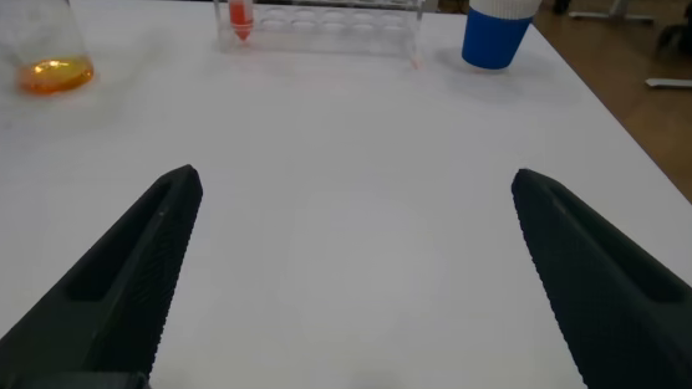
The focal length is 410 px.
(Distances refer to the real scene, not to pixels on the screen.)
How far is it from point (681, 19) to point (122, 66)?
3.630 m

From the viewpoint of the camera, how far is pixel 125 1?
1.963 ft

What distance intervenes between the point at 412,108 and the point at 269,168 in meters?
0.170

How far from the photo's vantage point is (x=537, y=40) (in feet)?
1.865

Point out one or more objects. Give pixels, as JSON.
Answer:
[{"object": "beaker", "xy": [24, 39]}]

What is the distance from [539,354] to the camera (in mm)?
239

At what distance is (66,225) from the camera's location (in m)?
0.280

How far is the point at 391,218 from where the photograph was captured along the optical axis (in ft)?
1.014

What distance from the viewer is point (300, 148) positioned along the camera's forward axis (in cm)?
36.4

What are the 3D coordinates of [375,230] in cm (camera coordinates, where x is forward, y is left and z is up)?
(29.8, -2.1, -2.7)

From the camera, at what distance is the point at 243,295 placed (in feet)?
0.825

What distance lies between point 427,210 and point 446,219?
0.016m

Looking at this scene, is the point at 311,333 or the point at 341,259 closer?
the point at 311,333

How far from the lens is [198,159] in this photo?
0.343 meters

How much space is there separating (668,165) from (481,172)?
1.689 metres

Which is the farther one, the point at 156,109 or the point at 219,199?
the point at 156,109

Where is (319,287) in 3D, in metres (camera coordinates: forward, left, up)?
(0.260, 0.018, -0.060)

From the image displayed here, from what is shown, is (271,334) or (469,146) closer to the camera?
(271,334)
